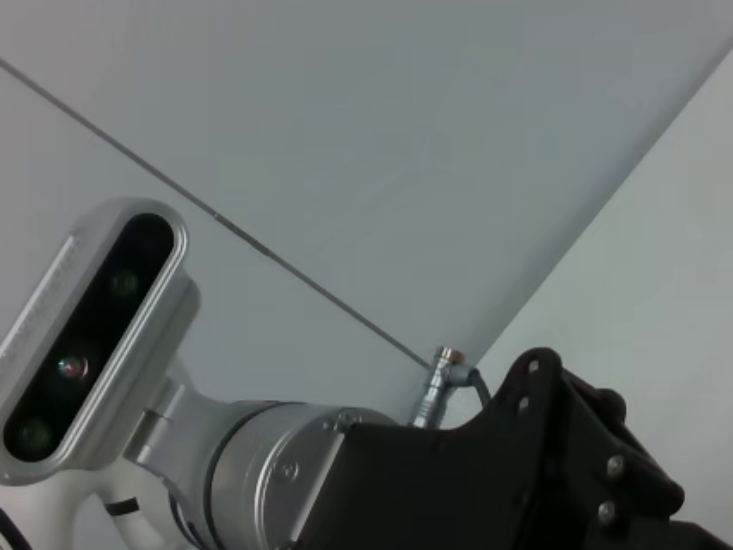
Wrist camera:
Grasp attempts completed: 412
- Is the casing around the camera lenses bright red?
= No, it's silver-grey.
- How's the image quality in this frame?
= It's a bit soft and grainy, with dim, even lighting.
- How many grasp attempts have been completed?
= 412 grasp attempts
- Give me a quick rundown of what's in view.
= A silver multi-lens camera module sits at the left, next to a metallic cylindrical joint and black bolted gripper parts along the bottom. A metal cable connector sticks up near the middle. Behind it all are plain pale grey-white surfaces with a thin dark seam running diagonally.
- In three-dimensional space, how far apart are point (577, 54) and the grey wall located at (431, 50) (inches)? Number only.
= 4.3
